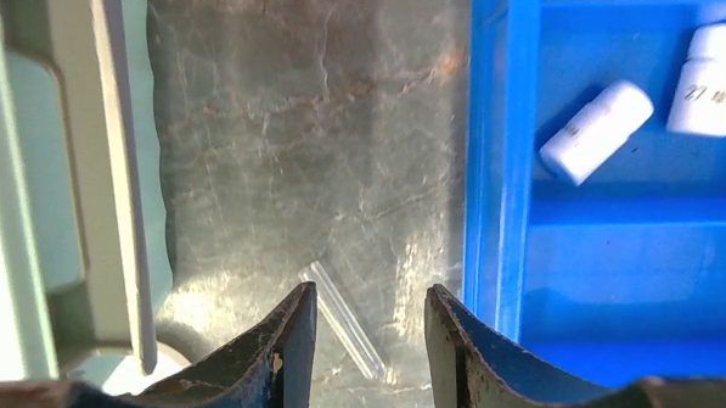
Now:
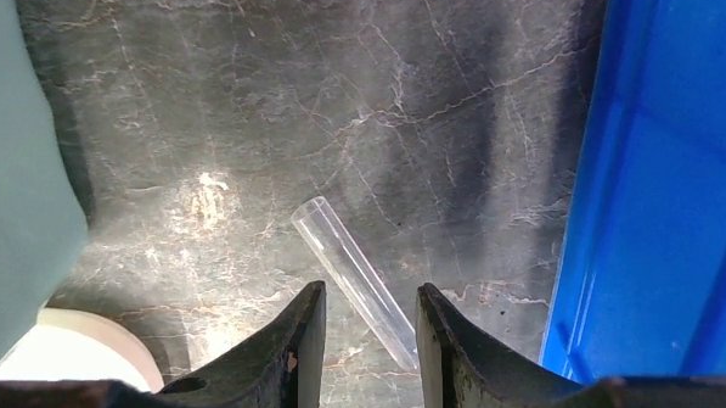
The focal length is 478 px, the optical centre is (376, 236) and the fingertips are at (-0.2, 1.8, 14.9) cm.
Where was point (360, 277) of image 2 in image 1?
[341, 314]
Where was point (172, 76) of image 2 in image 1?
[234, 193]
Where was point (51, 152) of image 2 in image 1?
[161, 236]
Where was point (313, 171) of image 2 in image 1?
[311, 246]
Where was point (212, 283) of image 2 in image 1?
[243, 320]
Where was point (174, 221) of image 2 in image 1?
[224, 278]
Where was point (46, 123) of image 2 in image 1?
[162, 219]
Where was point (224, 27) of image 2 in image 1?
[266, 168]
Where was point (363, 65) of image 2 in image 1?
[341, 187]
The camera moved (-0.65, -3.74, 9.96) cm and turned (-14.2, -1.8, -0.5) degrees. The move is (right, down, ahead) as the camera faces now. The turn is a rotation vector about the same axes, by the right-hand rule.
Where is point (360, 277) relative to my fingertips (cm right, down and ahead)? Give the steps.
Same point in image 1: (341, 314)
Lens distortion: small
With the camera's turn undone = (341, 314) rotated by (14.2, 1.8, 0.5) degrees = (356, 194)
Parallax in y = 194 - 277 = -83 px
Pixels from centre = 194 - 236 = -42 px
Depth = (focal length * move down - pixels from centre * move ahead) / parallax = (478 * (-3.74) - (-42) * 9.96) / (-83) = (-1787.72 - (-418.32)) / (-83) = -1369.4 / (-83) = 16.5 cm
Right of the camera = (x - centre x) * depth / focal length = (360 - 376) * 16.5 / 478 = -0.6 cm
Down from the camera = (y - centre y) * depth / focal length = (277 - 236) * 16.5 / 478 = 1.4 cm
From the fingertips = (right, down, depth) - fingertips = (-0.6, 1.4, 16.5) - (-0.2, 1.8, 14.9) = (-0.4, -0.4, 1.6) cm
Is that point where the fingertips would close? maybe
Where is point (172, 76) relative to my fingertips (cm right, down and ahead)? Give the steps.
Same point in image 1: (234, 193)
Lens distortion: small
With the camera's turn undone = (234, 193) rotated by (14.2, 1.8, 0.5) degrees = (244, 68)
Parallax in x = 244 - 172 = 72 px
Pixels from centre = 244 - 376 = -132 px
Depth = (focal length * move right - pixels from centre * move ahead) / parallax = (478 * (-0.65) - (-132) * 9.96) / 72 = (-310.7 - (-1314.72)) / 72 = 1004.02 / 72 = 13.9 cm
Right of the camera = (x - centre x) * depth / focal length = (172 - 376) * 13.9 / 478 = -5.9 cm
Down from the camera = (y - centre y) * depth / focal length = (76 - 236) * 13.9 / 478 = -4.7 cm
From the fingertips = (right, down, depth) - fingertips = (-5.9, -4.7, 13.9) - (-0.2, 1.8, 14.9) = (-5.7, -6.5, -1.0) cm
Is that point where the fingertips would close? no
